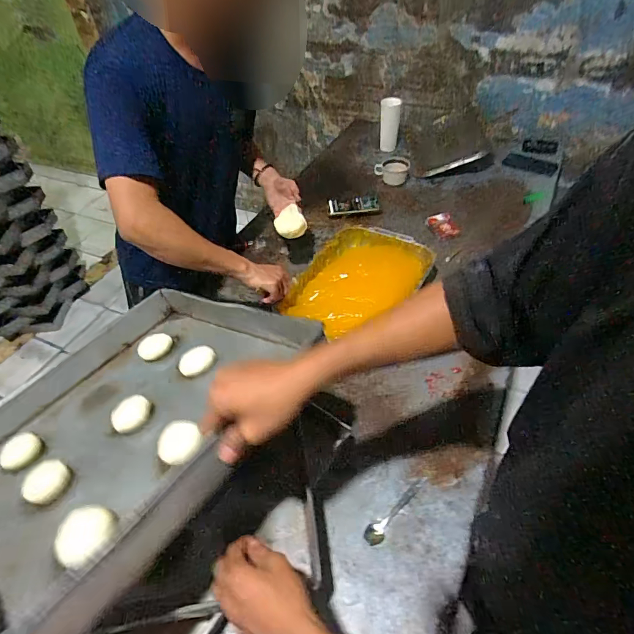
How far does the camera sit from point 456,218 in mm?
1342

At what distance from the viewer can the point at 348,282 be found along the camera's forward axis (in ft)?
3.130

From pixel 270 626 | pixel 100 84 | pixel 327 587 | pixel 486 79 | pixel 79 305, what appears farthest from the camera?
pixel 79 305

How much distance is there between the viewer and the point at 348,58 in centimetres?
159.9

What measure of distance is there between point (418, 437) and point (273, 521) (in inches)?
11.87

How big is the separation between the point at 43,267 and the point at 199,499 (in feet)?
6.675

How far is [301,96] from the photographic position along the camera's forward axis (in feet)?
5.986

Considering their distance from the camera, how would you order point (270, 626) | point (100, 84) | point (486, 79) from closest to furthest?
point (270, 626), point (100, 84), point (486, 79)

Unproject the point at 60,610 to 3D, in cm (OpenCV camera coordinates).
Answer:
(-21.8, 25.0, 34.8)

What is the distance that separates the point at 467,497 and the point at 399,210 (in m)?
0.891

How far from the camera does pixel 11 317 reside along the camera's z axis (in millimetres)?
1992

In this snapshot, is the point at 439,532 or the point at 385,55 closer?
the point at 439,532

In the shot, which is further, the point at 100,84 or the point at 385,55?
the point at 385,55

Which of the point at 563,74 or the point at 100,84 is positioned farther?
the point at 563,74

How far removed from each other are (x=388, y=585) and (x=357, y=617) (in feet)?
0.201

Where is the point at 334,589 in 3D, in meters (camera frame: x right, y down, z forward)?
(0.026, 0.402, 0.604)

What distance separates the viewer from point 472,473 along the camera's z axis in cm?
71.2

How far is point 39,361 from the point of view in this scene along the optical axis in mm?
1981

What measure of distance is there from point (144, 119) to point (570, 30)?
131.4cm

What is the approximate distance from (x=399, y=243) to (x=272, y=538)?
2.444 feet

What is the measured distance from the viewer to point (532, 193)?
1.324 m

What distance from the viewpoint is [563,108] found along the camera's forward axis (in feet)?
4.621

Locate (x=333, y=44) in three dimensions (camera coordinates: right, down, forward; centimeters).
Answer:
(6.5, -105.4, 158.1)
